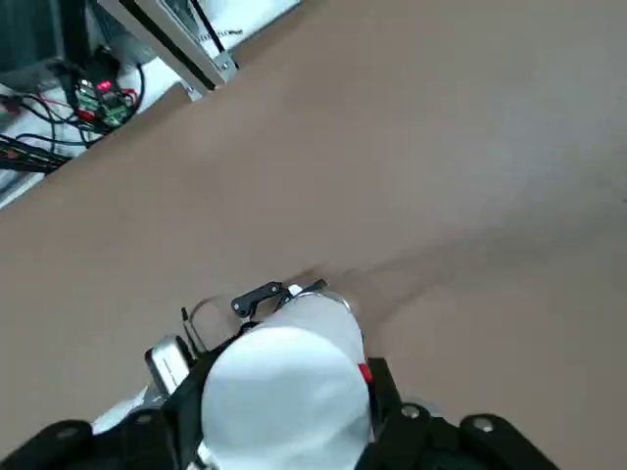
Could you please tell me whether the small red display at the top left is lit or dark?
The small red display appears to be lit.
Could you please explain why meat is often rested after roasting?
Resting lets the juices settle back through the meat, so less is lost when it is carved.
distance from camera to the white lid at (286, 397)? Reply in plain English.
The photo places the white lid at (286, 397) at a depth of 0.120m.
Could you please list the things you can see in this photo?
I can see a white round-topped object, black gripper parts, a shiny metal object, a brown surface, a metal frame bar, and some wires with a circuit board.
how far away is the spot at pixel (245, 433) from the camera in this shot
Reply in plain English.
Measured from the camera, the spot at pixel (245, 433) is 0.121m away.
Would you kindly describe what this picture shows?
It shows a view over a plain brown surface, with a white round-topped object between black gripper parts at the bottom and electronics with tangled wires in the top left corner.
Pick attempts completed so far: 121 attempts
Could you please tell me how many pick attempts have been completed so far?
121 attempts.
